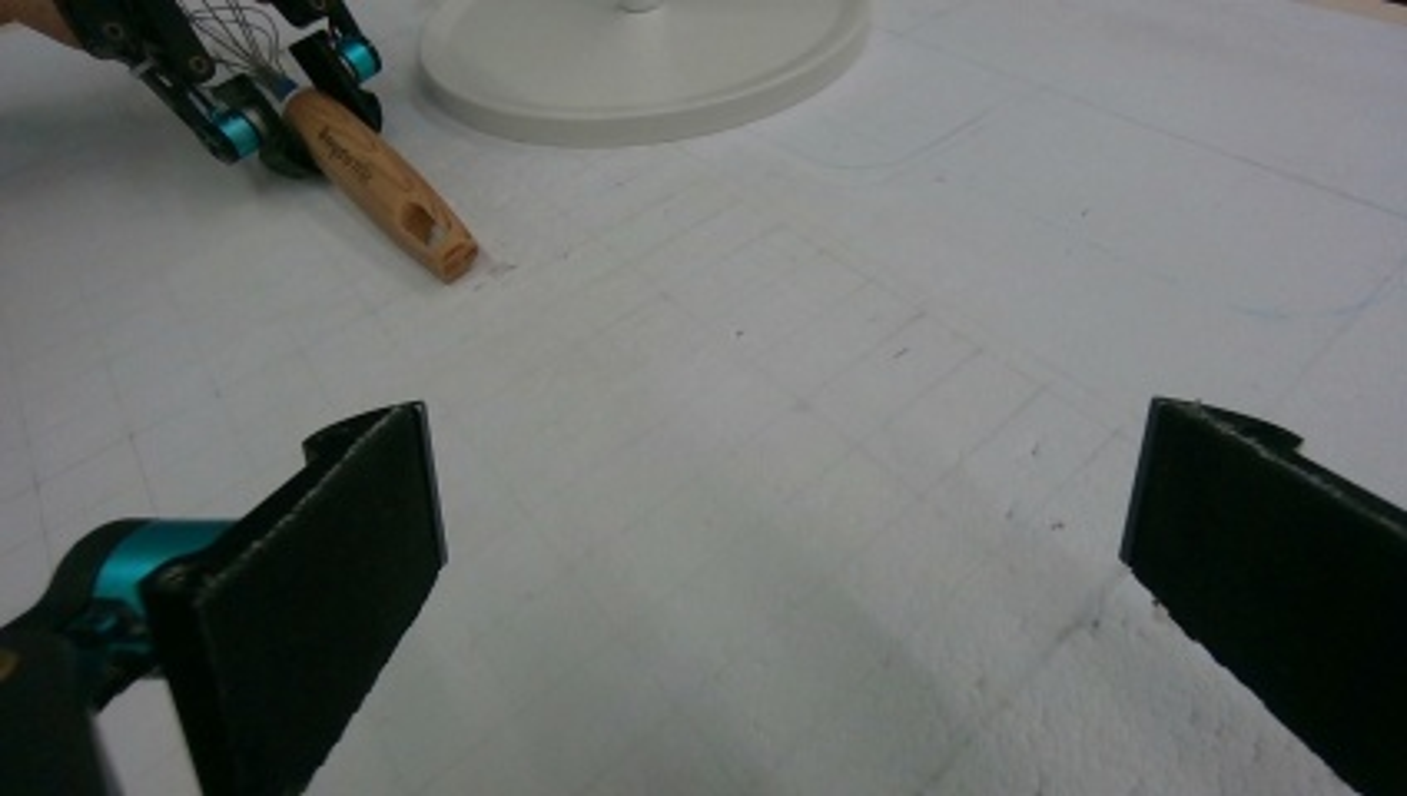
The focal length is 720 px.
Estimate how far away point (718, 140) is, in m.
0.27
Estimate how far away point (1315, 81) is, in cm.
26.5
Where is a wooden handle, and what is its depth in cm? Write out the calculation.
Position in the image: (370, 170)
Edge pixels: (358, 205), (402, 161)
Size in pixels = sqrt((402 - 358)^2 + (205 - 161)^2) = 62 px
Real size: about 2.1 cm
Distance = focal length * real size / size in pixels = 720 * 2.1 / 62 = 24.4 cm
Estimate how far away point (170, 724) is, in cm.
14.4
